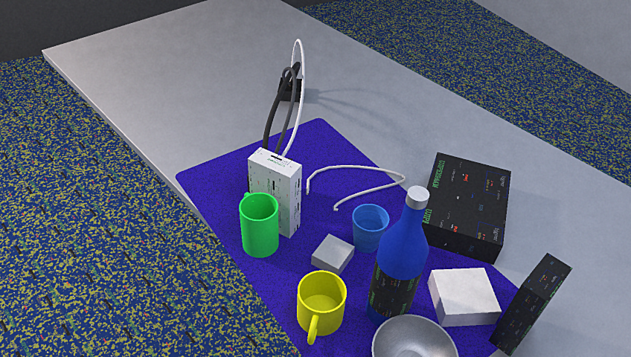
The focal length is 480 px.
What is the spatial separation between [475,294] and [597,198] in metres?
0.47

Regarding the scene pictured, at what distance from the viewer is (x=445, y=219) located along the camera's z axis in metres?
0.95

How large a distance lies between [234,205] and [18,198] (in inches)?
62.34

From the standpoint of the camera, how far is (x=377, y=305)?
80.9cm

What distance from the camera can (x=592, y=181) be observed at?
114.6 cm

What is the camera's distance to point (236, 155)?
3.795 feet

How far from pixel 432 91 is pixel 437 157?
0.37m

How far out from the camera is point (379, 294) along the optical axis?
788 millimetres

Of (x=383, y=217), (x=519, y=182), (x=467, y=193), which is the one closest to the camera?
(x=383, y=217)

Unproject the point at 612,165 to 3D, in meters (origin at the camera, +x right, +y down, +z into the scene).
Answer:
(1.527, -0.067, 2.481)

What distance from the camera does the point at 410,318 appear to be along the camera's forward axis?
0.81 meters

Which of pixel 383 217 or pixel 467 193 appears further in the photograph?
pixel 467 193

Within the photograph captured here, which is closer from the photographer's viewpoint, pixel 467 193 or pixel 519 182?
pixel 467 193

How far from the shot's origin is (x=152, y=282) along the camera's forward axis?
6.085 ft

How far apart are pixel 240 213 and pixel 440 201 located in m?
0.41

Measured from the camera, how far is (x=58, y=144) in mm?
2408

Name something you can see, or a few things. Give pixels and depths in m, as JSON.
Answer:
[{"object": "bottle", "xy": [399, 261], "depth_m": 0.714}, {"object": "box", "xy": [529, 303], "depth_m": 0.724}]

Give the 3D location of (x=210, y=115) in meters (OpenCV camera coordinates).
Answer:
(-0.276, -0.165, 1.265)
